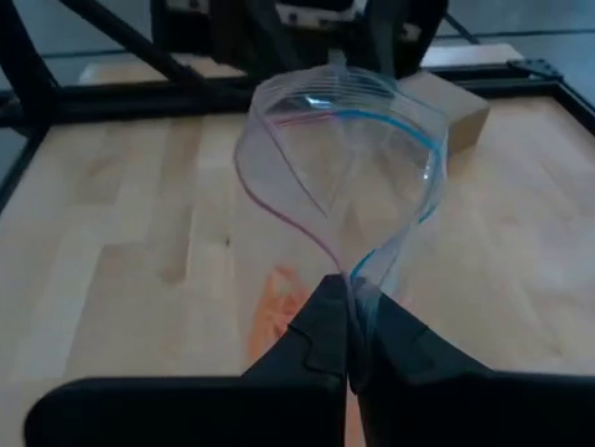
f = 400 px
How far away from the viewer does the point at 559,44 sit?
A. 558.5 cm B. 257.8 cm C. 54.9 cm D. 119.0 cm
B. 257.8 cm
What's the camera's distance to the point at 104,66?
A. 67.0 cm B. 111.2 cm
A. 67.0 cm
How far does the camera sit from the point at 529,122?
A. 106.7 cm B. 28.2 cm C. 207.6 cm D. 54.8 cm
D. 54.8 cm
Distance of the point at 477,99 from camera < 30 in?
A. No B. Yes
B. Yes
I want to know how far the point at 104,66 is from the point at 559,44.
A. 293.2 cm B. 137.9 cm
A. 293.2 cm
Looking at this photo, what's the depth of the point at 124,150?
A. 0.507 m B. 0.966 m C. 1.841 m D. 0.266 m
A. 0.507 m
